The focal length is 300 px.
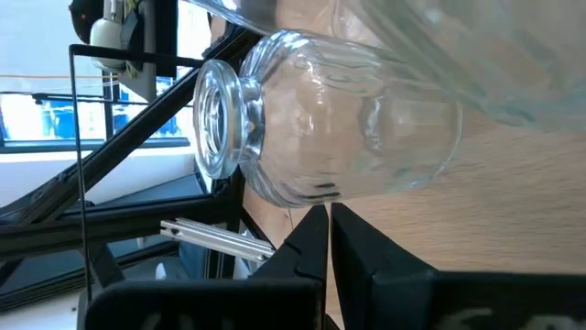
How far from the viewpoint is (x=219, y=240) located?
1.205 ft

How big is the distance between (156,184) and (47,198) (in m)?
3.140

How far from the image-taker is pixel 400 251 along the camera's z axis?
6.8 centimetres

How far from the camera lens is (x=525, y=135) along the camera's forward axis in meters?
0.107

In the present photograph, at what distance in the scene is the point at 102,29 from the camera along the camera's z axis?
2.278ft

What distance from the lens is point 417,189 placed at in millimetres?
145

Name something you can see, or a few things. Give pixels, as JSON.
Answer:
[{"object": "clear vase", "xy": [348, 128]}]

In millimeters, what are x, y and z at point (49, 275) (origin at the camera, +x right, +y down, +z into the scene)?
(-1841, 819, 2176)

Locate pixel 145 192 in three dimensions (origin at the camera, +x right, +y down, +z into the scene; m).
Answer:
(-1.541, 0.275, 2.968)

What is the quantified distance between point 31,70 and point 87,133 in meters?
0.683

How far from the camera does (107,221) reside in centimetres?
33.3

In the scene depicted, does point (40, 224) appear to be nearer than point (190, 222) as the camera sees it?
Yes

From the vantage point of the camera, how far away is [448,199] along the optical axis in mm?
133

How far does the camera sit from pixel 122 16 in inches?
28.02

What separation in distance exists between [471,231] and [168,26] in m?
0.657

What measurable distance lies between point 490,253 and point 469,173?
33mm

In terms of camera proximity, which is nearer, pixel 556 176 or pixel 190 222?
pixel 556 176

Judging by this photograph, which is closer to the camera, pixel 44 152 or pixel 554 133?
pixel 554 133
